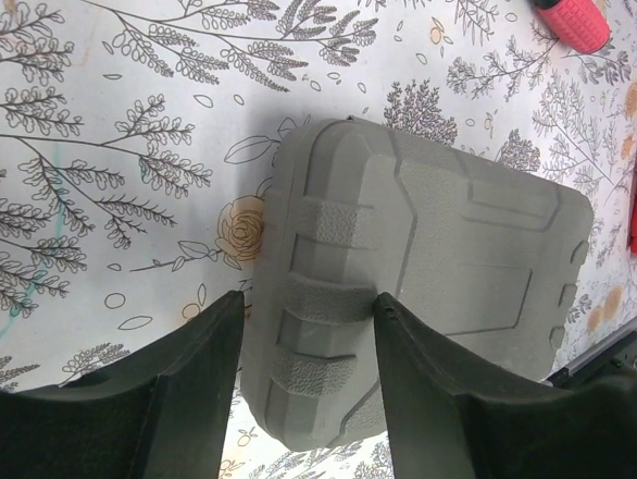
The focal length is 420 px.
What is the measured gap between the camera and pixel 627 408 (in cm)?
3.4

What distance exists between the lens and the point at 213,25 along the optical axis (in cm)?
14.2

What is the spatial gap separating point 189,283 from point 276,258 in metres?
0.036

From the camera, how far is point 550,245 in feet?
0.697

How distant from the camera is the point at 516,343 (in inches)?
8.50

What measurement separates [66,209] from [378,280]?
0.334 ft

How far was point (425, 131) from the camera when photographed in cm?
21.3

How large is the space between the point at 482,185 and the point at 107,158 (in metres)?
0.135

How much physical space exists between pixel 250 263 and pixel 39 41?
0.320 feet

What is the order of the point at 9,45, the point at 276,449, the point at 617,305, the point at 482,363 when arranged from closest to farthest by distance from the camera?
the point at 482,363 → the point at 9,45 → the point at 276,449 → the point at 617,305

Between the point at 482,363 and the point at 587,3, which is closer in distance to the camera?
the point at 482,363

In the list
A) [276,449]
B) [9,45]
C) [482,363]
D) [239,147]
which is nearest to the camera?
[482,363]

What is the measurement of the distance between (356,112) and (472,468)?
0.153m

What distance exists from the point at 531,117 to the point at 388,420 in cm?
22.6

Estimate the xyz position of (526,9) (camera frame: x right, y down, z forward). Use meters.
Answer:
(0.118, -0.131, 0.241)

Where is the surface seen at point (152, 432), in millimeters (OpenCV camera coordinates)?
(-27, 31, 67)

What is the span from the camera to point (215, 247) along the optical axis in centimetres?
15.9

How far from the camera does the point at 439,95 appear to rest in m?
0.214

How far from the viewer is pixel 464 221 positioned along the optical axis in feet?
0.542

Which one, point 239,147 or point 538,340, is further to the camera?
point 538,340

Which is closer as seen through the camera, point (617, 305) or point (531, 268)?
point (531, 268)

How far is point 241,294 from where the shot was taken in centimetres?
14.9

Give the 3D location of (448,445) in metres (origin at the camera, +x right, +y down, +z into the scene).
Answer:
(0.021, 0.033, 0.067)
